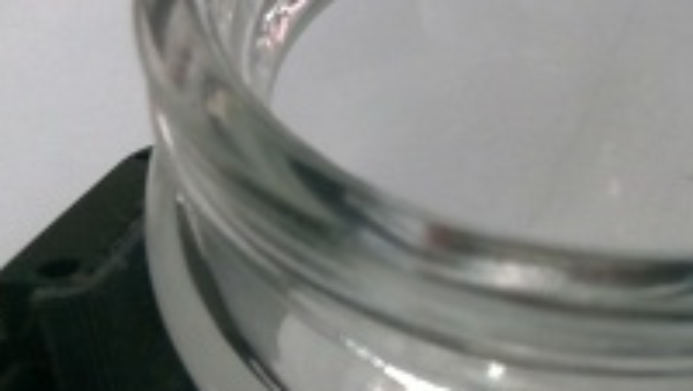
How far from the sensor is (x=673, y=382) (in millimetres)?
69

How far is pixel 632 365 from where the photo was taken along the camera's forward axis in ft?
0.229

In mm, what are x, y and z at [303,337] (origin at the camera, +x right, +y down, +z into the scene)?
(-4, 15, 81)

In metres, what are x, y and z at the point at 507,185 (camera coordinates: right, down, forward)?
(0.052, -0.003, 0.236)

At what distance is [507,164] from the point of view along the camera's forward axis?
0.240 metres

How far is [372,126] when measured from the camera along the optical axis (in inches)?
9.93

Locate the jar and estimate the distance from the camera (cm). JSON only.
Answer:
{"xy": [608, 230], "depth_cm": 22.1}

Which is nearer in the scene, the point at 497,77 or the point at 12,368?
the point at 12,368

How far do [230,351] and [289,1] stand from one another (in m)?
0.093

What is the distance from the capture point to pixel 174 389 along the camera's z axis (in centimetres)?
9.2

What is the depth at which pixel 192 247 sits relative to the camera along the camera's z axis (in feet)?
0.292

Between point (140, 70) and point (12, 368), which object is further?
point (140, 70)

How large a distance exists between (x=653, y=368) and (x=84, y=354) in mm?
57

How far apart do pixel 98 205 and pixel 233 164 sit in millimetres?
18

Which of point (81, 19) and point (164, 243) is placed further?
point (81, 19)

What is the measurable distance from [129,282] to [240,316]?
0.012m

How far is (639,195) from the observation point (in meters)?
0.226

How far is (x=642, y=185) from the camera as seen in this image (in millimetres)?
228
